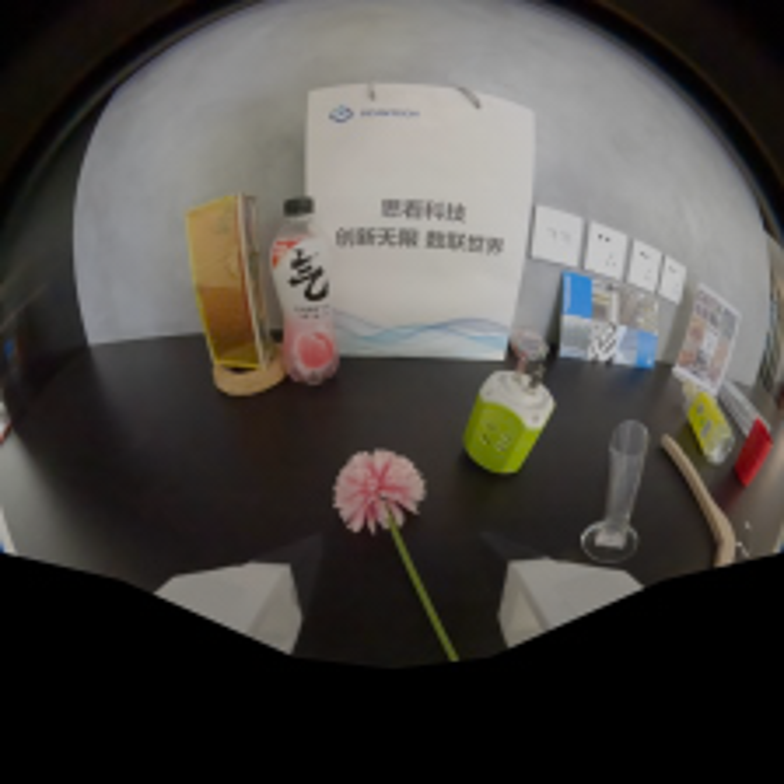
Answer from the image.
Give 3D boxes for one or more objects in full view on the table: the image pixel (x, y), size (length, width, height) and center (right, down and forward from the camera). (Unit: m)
pink flower: [372, 488], [0.057, 0.039, 0.041], [-0.010, 0.069, 0.202] m

